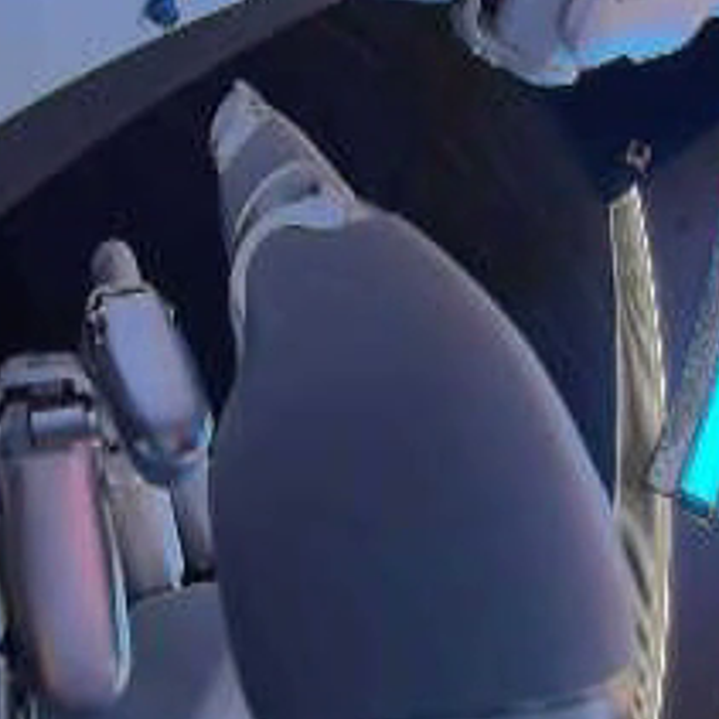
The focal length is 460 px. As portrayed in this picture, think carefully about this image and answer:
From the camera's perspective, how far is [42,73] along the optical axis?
20.9cm

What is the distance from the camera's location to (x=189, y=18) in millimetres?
332

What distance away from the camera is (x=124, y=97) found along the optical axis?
0.34 meters

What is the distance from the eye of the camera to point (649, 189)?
7.992ft

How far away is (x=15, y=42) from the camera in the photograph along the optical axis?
6.59 inches

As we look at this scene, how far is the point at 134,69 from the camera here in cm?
32.1

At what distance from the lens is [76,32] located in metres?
0.21

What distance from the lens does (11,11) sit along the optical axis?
0.490 feet
